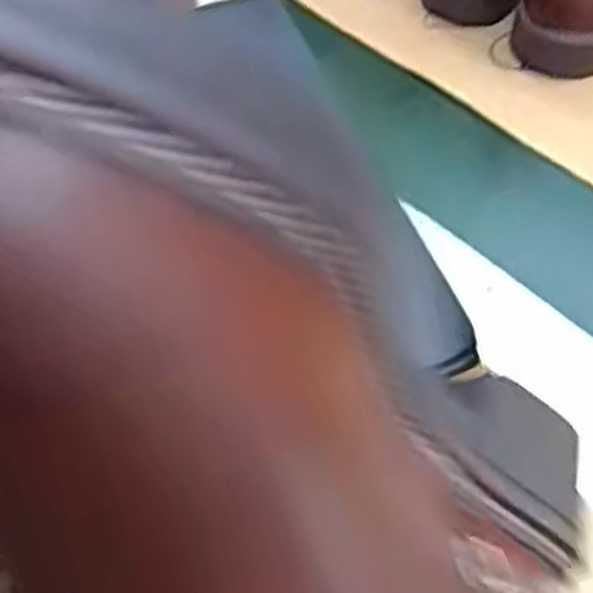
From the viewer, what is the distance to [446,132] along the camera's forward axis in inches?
26.13

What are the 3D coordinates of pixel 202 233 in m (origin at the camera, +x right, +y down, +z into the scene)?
(-0.012, -0.008, 0.118)

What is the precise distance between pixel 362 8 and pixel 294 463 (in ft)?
2.231

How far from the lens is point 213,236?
119 mm

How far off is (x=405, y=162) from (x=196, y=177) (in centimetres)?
53.7

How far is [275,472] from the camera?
0.143 m

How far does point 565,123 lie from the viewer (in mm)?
675

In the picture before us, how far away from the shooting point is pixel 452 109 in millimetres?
677

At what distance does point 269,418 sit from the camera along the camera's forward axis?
0.139 m

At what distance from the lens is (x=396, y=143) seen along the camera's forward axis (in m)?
0.641

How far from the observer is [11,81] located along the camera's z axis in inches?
3.62

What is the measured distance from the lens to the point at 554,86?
701 millimetres

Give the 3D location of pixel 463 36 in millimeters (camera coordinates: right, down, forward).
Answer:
(129, -203, 737)

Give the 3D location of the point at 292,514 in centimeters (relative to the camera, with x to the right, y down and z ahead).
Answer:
(-0.1, 3.1, 14.6)
